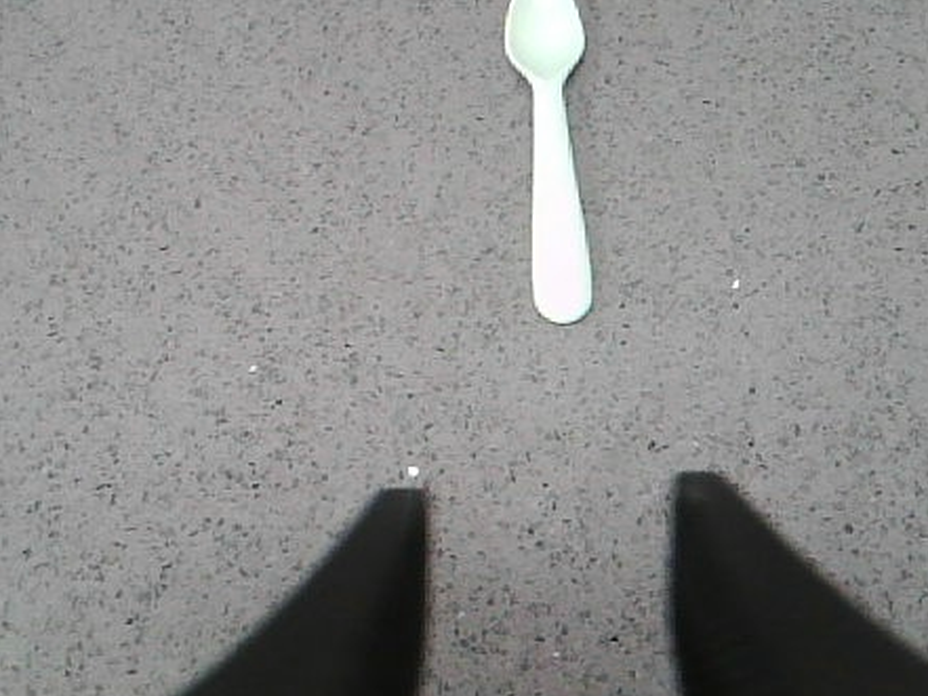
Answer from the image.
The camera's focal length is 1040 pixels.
Need depth of the spoon from the camera. Use centimeters. Leave out the unit.
42.5
Where does the spoon lie vertically with respect to the gripper's line of approach, according to the wrist camera in centimeters? Leave out the unit. Count down as positive.
-1.0
